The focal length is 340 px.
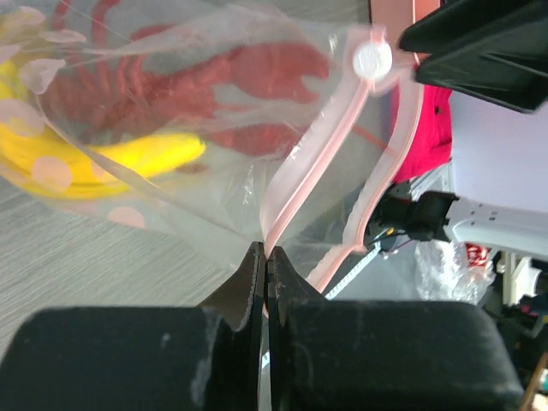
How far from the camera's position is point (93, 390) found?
2.9 cm

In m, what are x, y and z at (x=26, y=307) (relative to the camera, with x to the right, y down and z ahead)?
(-0.241, 0.097, 0.322)

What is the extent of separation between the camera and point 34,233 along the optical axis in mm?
316

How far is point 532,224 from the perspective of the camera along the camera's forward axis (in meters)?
0.473

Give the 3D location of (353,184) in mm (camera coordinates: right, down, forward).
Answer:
(144, -42, 617)

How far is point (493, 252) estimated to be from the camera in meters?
1.102

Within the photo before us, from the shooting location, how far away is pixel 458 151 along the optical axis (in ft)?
2.734

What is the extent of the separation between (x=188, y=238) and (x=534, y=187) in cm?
76.8

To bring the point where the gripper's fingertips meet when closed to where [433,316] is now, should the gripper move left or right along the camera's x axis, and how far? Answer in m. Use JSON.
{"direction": "right", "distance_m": 0.019}

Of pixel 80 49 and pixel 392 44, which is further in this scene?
pixel 392 44

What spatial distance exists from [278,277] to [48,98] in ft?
1.003

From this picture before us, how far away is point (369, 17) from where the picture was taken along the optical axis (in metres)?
0.566

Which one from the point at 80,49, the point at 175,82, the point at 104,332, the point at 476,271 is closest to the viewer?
the point at 104,332

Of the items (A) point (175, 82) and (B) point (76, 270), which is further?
(A) point (175, 82)

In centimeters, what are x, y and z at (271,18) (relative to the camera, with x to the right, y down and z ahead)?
(-0.5, -25.0, 44.2)

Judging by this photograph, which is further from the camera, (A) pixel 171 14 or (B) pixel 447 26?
(A) pixel 171 14

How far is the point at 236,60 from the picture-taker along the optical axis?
414 millimetres

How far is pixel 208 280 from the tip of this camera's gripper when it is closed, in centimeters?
32.4

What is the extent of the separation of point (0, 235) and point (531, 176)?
93.4 centimetres

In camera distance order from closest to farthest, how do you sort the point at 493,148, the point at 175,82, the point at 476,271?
the point at 175,82
the point at 493,148
the point at 476,271

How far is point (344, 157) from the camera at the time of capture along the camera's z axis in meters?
0.593

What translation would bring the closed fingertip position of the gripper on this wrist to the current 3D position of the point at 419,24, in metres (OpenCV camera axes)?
(0.093, -0.131, 0.056)

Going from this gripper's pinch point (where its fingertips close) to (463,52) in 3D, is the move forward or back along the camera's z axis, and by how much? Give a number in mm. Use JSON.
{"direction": "forward", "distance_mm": 37}

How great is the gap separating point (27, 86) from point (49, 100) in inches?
0.71

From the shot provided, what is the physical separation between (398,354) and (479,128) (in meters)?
0.891

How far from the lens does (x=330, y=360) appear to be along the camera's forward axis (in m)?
0.031
